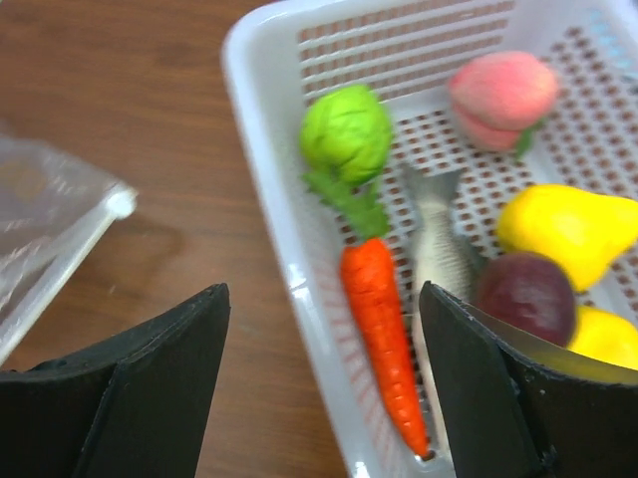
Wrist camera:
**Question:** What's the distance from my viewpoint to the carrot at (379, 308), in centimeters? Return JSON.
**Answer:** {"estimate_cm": 25.5}

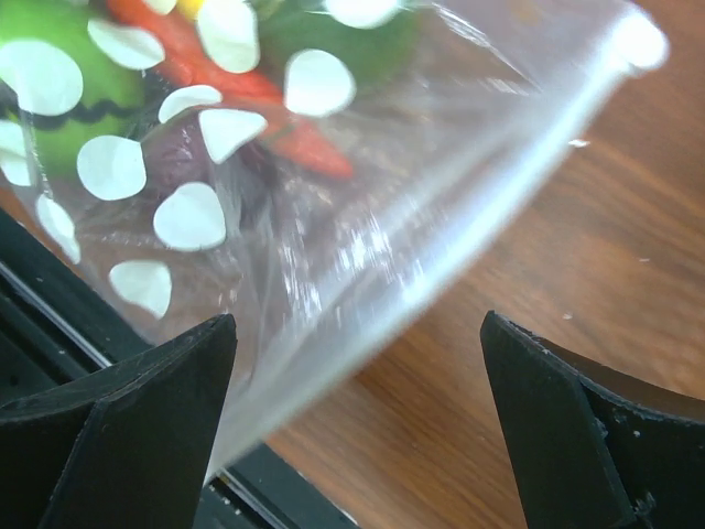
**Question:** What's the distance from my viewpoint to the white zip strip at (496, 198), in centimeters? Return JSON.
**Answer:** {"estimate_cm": 22.3}

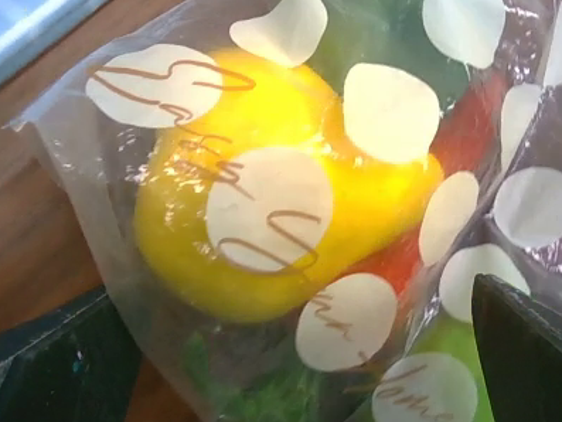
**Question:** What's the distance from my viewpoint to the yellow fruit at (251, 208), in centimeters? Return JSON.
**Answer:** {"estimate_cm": 12.0}

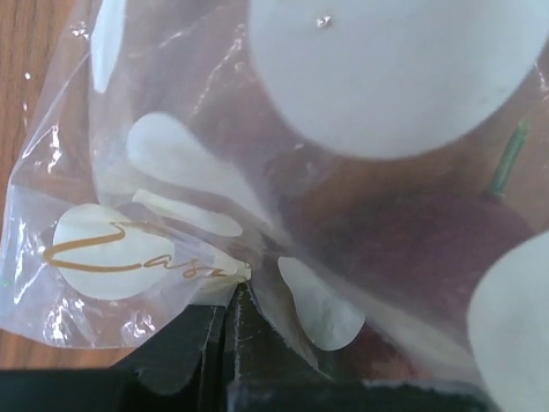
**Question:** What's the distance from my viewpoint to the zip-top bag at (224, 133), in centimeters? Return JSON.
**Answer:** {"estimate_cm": 13.0}

